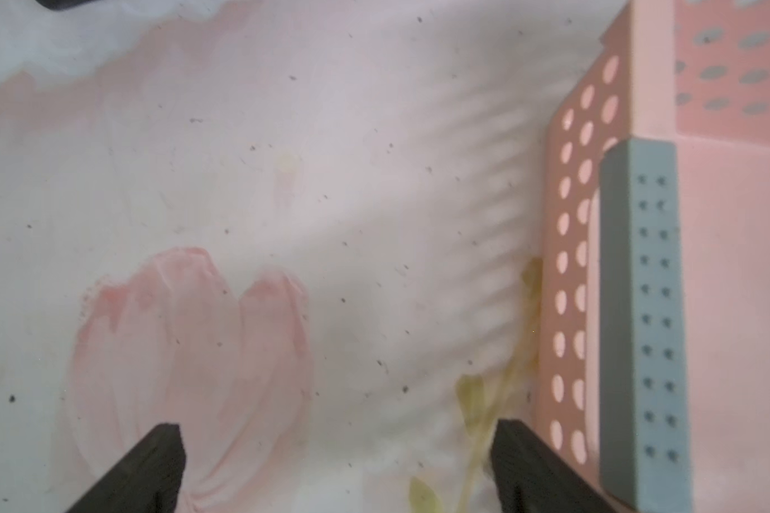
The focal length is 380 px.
The pink perforated basket @ (737, 66) lies to the gripper's right.
The up/down offset of the pink perforated basket @ (737, 66) from the tool axis, in the tool frame, is seventy-six millimetres up.
The axial distance from the jaws to the pink perforated basket @ (737, 66) is ninety-one millimetres.
